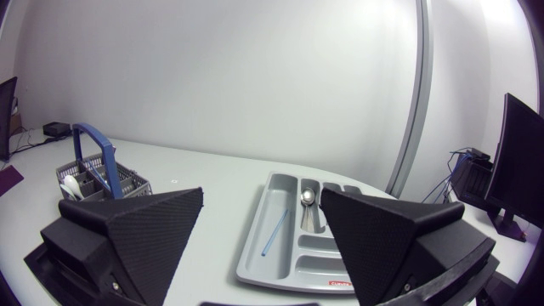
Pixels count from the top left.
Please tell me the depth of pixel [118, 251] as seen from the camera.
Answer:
3.5 centimetres
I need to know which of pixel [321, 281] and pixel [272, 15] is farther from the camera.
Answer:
pixel [272, 15]
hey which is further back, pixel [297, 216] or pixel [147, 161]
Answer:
pixel [147, 161]
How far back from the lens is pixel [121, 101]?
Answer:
71.7 centimetres
